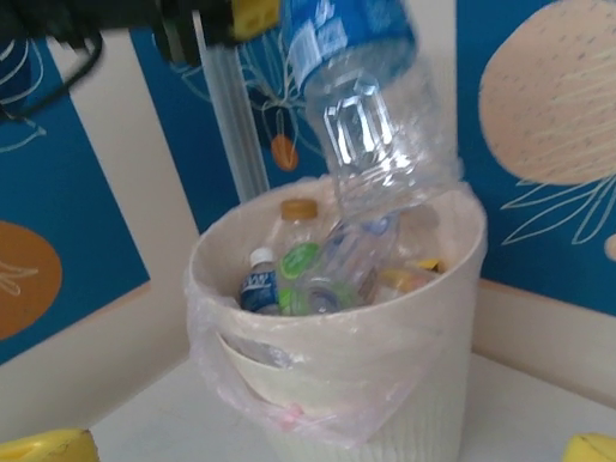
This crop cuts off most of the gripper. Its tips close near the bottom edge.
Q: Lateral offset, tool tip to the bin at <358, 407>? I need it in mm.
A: Estimate: 25 millimetres right.
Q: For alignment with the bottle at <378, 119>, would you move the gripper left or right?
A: Going by the photo, right.
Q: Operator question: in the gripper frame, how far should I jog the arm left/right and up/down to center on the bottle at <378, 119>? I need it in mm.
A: Go 26 millimetres right and 41 millimetres up.
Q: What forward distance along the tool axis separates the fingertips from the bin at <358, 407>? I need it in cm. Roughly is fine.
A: 21 centimetres forward.
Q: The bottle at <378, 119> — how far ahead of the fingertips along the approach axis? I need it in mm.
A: Looks like 182 millimetres.
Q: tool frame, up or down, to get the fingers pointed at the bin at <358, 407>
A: You'd move down.
